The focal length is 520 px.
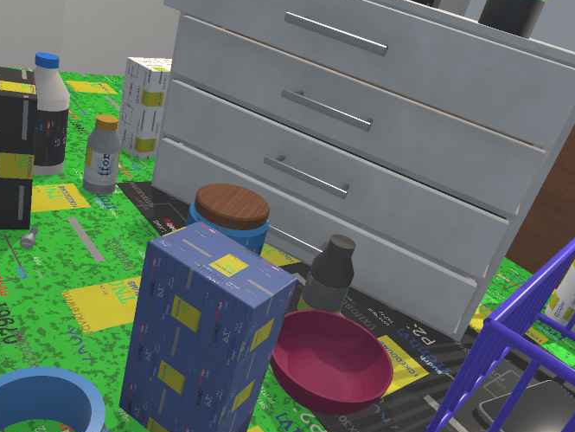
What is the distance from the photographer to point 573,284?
29.74 inches

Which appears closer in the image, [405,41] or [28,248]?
[405,41]

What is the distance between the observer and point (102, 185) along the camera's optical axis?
0.765m

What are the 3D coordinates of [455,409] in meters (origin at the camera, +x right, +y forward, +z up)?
(0.176, 0.547, -0.203)

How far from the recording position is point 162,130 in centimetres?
79.3

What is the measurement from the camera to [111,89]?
3.948 ft

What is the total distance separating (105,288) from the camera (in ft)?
1.936

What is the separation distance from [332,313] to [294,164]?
21.9cm

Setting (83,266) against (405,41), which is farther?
(83,266)

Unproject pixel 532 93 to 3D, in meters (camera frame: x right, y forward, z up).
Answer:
(0.240, 0.508, 0.120)

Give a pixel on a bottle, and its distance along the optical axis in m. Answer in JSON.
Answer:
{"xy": [102, 156], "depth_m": 0.742}

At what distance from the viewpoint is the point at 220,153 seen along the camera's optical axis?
74.4 centimetres

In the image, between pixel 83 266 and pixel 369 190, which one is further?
pixel 369 190

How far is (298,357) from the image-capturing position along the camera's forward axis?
22.09 inches

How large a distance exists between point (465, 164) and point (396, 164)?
81 millimetres

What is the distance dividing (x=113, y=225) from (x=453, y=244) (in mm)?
443

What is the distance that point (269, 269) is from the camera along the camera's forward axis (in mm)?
392

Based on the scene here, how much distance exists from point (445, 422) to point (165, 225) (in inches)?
17.33
